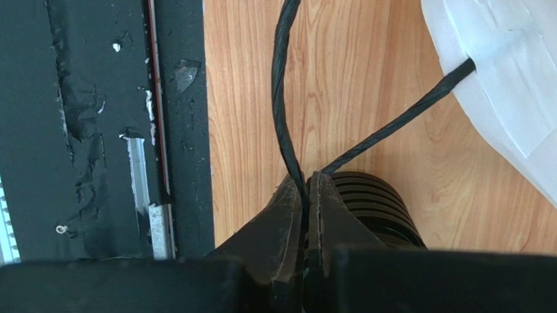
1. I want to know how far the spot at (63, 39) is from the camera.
28.8 centimetres.
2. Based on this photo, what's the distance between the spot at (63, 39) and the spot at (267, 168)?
16.5 centimetres.
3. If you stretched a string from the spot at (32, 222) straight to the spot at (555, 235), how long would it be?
41.1 centimetres.
